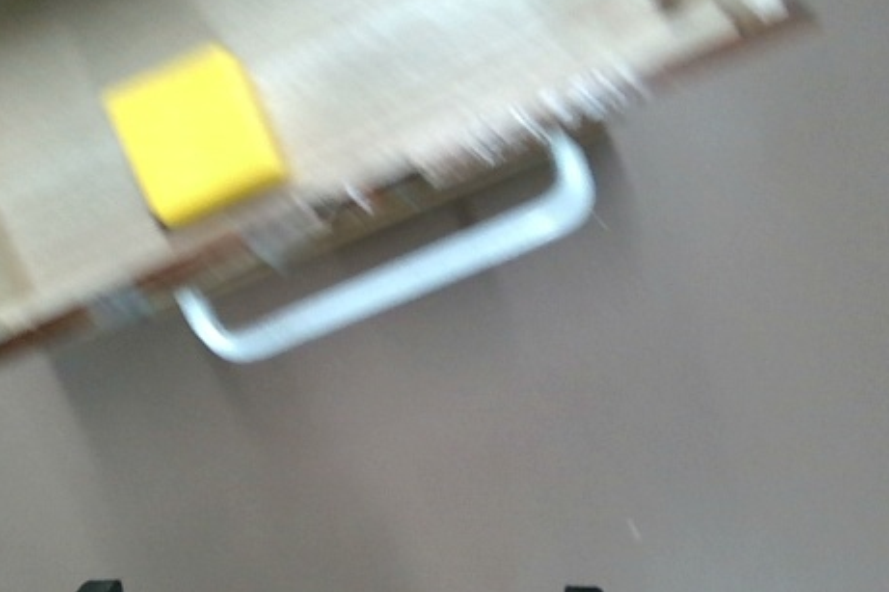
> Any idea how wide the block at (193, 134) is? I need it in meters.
0.051 m
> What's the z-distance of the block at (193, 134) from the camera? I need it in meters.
0.265 m
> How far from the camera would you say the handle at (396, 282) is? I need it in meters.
0.288 m
